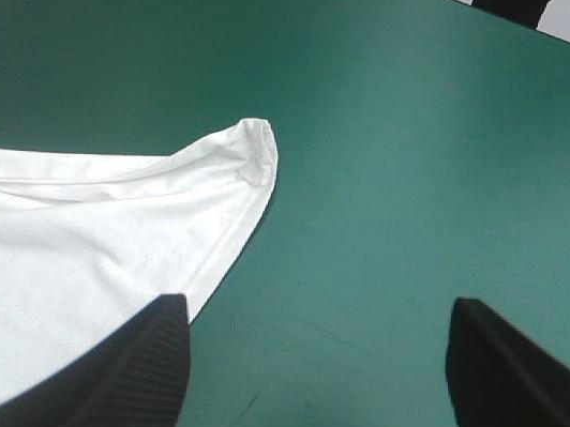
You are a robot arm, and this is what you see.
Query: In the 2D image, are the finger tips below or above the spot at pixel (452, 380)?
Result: In the 2D image, the finger tips are above the spot at pixel (452, 380).
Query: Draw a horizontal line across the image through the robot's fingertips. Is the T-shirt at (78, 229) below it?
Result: No.
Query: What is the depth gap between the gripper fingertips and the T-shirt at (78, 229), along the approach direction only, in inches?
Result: Roughly 10 inches.
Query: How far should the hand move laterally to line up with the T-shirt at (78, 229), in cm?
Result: Roughly 18 centimeters to the left.
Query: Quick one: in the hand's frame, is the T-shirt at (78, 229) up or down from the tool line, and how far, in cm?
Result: Move the gripper 9 centimeters down.
